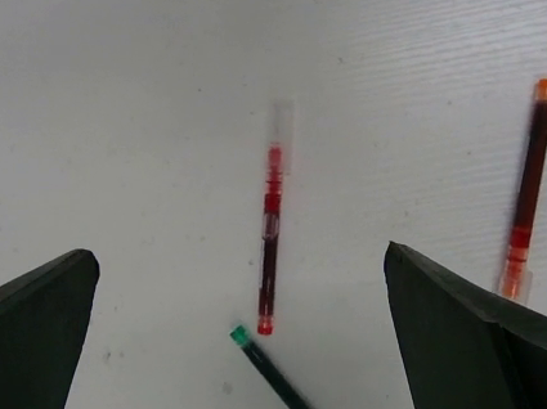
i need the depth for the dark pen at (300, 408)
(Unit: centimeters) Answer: 30.8 cm
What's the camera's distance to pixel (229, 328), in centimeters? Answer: 32.3 cm
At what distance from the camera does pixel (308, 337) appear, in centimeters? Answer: 30.9 cm
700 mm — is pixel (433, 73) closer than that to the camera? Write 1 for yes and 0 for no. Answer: 1
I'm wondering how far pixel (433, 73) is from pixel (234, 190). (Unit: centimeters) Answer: 13.3 cm
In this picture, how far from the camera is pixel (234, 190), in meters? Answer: 0.315 m
